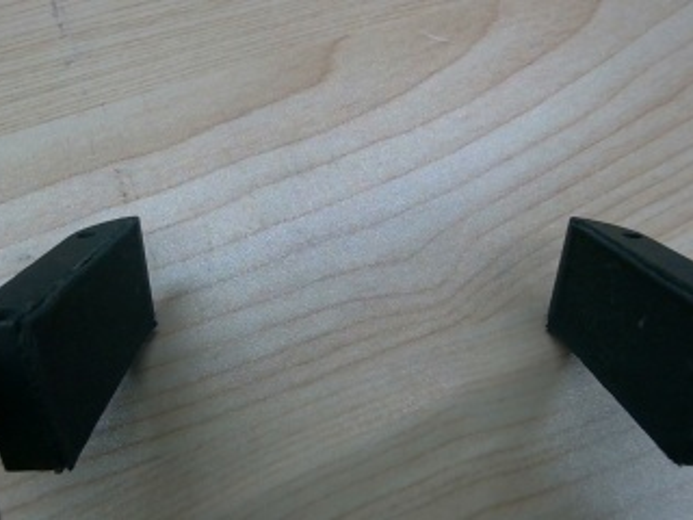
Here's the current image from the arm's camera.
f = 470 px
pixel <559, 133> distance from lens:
5.1 inches
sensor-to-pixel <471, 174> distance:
4.8 inches
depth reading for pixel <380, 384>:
4.0 inches
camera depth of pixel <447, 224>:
4.6 inches
